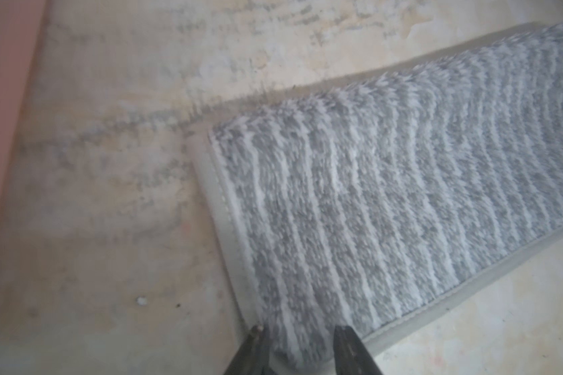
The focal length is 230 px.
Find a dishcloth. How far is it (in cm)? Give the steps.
Location: (401, 200)
Edge pixels: (390, 76), (461, 302)
Size in pixels = sqrt((461 - 390)^2 + (302 - 76)^2) = 237 px
True size ≈ 12.1 cm
Depth = focal length * true size / size in pixels = 230 * 12.1 / 237 = 11.7 cm
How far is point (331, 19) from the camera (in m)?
0.12
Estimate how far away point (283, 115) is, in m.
0.10
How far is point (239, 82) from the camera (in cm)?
10.5
